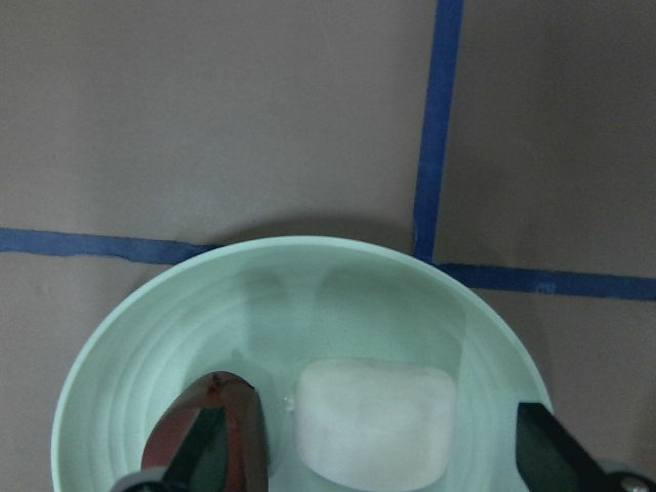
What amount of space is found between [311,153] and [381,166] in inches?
1.12

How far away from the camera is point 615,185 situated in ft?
0.621

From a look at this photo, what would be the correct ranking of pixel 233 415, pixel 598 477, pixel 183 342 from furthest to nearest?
pixel 183 342 > pixel 233 415 > pixel 598 477

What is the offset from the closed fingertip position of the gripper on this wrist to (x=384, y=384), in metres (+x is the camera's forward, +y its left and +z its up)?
(0.042, -0.011, -0.001)

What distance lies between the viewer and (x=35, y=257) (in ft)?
0.642

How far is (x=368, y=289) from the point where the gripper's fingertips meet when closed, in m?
0.049

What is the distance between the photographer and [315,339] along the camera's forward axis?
0.198 meters

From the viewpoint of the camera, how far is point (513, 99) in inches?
7.19

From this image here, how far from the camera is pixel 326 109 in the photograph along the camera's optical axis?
18.3 cm

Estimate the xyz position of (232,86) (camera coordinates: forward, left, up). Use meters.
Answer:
(0.182, 0.038, 0.062)

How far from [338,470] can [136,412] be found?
9.1 cm

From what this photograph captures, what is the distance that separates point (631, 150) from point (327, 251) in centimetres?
12.7

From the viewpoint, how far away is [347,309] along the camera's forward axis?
0.633 ft

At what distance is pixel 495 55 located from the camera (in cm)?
17.9

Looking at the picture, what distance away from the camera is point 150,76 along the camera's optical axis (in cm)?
18.1

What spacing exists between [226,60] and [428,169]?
8.8cm

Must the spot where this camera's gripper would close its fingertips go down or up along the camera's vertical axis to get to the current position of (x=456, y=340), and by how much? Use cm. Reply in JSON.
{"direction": "up", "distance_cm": 2.0}

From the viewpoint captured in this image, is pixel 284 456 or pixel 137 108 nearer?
pixel 137 108

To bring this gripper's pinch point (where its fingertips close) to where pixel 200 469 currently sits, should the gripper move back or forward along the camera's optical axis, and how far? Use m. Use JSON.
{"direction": "back", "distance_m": 0.044}

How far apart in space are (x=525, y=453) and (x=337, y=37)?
6.07 inches

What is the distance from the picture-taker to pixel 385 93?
182 mm

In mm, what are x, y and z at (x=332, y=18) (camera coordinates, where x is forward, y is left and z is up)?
(177, -1, 85)

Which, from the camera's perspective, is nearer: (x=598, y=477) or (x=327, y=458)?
(x=598, y=477)

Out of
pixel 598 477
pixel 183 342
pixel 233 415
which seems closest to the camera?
pixel 598 477

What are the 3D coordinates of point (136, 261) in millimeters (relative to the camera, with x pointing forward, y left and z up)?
(196, 80, -6)

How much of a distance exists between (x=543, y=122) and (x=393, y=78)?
0.200 feet
